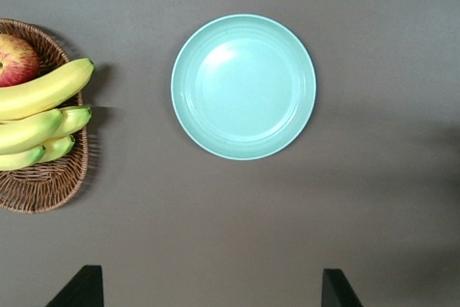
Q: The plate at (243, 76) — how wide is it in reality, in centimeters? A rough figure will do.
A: 20 centimeters.
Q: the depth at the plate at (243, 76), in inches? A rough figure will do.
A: 21 inches.
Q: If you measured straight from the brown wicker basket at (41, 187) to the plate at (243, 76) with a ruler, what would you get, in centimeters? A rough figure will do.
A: 35 centimeters.
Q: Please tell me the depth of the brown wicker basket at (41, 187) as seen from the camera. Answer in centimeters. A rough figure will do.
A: 57 centimeters.
